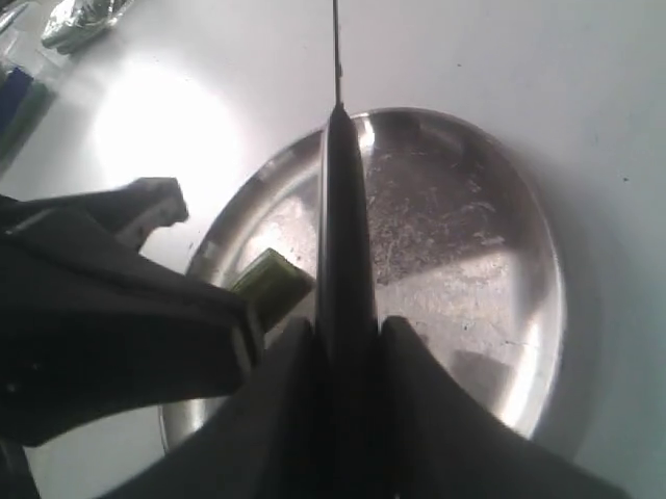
how much deeper in the frame is pixel column 272, row 55 than pixel column 537, row 63
(in centimetres) Reply in plain English.
Answer:
17.1 centimetres.
Less than 41 centimetres between the lens and the round steel plate seen at column 480, row 260?
Answer:
yes
Looking at this photo, what's the depth of pixel column 183, row 90? (in centimetres) Reply in plain English.
Answer:
54.7 centimetres, roughly.
What's the camera's distance to pixel column 472, row 185? (in centimetres) Reply in plain English.
Answer:
Roughly 28.9 centimetres.
